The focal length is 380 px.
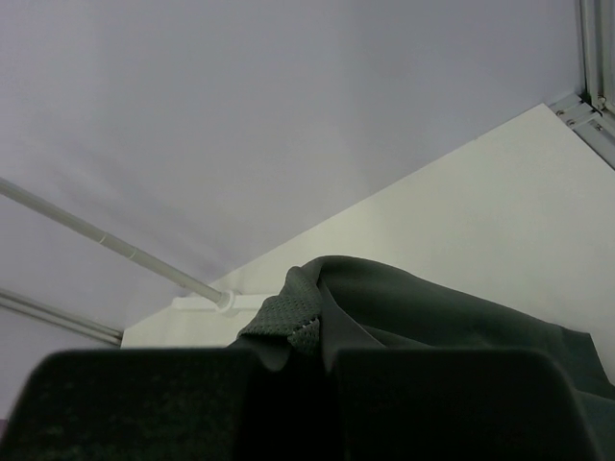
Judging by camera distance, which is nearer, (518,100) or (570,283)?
(570,283)

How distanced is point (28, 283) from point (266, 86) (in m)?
0.70

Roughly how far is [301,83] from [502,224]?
37.1cm

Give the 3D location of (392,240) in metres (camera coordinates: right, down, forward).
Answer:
(0.143, 0.011, 0.666)

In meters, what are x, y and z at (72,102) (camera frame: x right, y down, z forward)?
(-0.345, -0.191, 0.538)

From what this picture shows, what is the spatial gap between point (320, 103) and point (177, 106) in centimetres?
21.8

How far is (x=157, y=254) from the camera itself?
0.80 metres

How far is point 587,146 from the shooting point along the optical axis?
557mm

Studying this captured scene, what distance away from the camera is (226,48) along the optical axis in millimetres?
511

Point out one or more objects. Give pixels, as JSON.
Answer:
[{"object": "cloth", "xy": [432, 317]}]

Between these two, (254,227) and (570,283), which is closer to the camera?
(570,283)

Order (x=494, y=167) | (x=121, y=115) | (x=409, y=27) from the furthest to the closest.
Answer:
(x=494, y=167)
(x=121, y=115)
(x=409, y=27)

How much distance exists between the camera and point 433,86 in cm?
59.3

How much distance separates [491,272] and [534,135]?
0.25 metres

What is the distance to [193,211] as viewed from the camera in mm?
724

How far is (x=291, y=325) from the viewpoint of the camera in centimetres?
8.4

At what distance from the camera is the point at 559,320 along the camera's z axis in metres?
0.46

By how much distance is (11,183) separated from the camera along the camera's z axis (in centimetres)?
50.5
